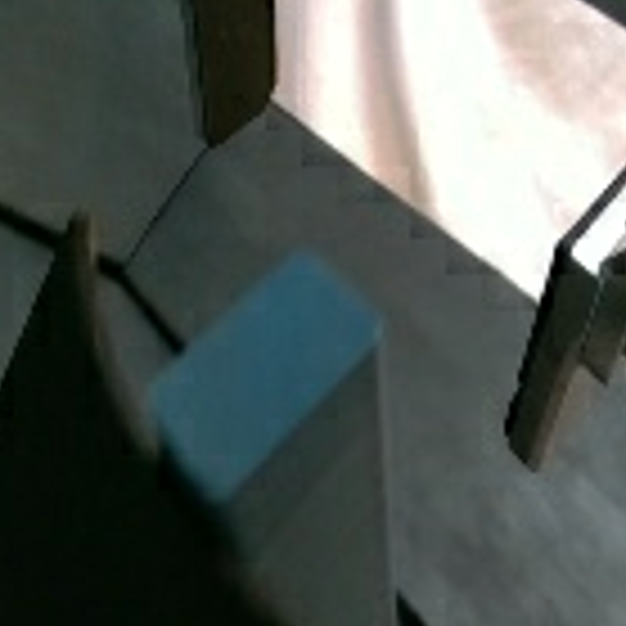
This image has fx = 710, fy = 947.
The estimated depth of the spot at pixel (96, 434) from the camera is 0.143 metres.
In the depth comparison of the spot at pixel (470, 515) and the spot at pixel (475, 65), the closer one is the spot at pixel (470, 515).
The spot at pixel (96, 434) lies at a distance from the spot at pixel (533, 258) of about 0.501 metres.
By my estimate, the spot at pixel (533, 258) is 0.586 metres from the camera.
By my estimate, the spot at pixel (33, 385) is 0.156 metres from the camera.
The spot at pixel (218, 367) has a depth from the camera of 0.132 metres.
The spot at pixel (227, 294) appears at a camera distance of 0.473 metres.
